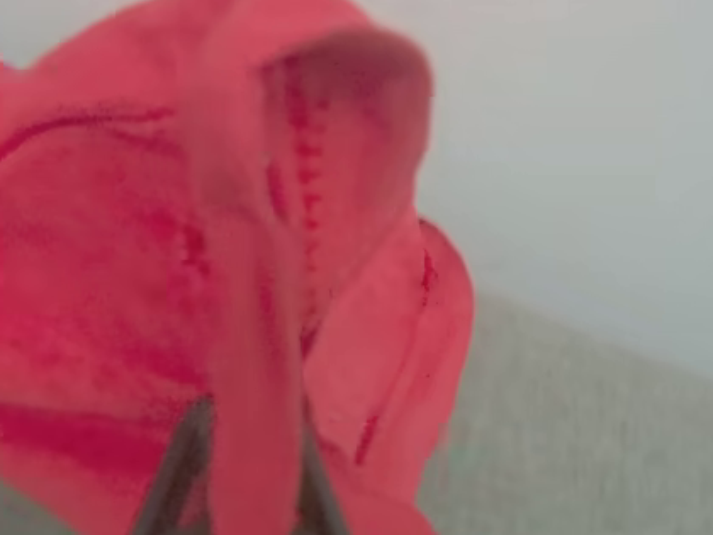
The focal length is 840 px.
> Which has more distance from the camera: the point at (522, 337) or the point at (610, 281)?
The point at (610, 281)
> Which has more distance from the camera: the point at (676, 87) or the point at (510, 236)?
The point at (510, 236)
> Work out how far the point at (579, 428) is from the point at (522, 337). [mm]
About 37mm
